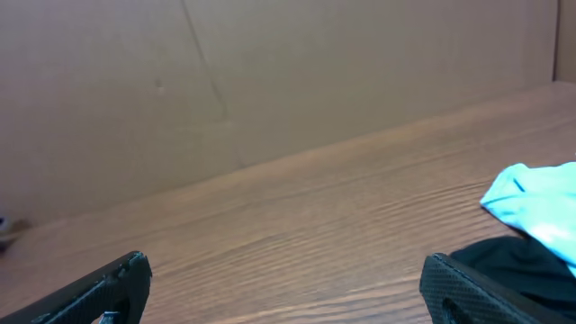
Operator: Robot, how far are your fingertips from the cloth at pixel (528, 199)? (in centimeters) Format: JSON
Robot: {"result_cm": 32.3}
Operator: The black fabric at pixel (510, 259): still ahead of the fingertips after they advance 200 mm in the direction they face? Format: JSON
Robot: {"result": false}
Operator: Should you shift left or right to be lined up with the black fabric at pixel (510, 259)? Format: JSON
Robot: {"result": "right"}
